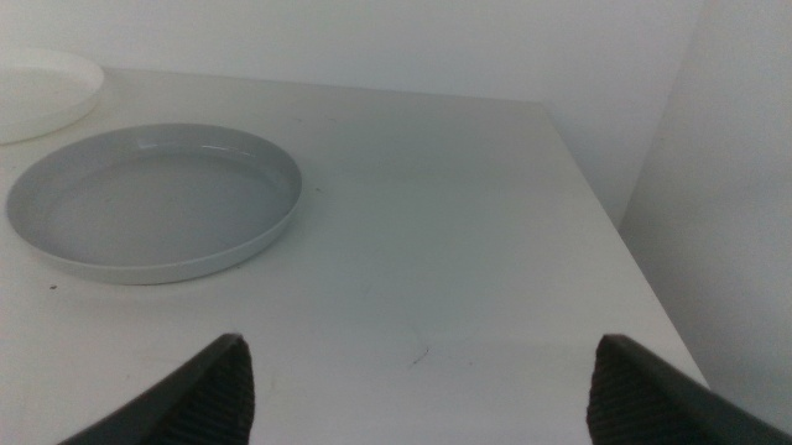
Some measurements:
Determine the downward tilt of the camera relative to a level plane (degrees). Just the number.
35
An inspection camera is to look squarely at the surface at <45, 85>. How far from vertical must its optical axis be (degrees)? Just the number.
1
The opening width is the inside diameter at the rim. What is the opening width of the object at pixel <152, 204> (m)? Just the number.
0.184
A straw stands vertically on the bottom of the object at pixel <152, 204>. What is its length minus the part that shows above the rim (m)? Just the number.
0.016
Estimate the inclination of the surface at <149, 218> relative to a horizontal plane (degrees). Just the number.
2
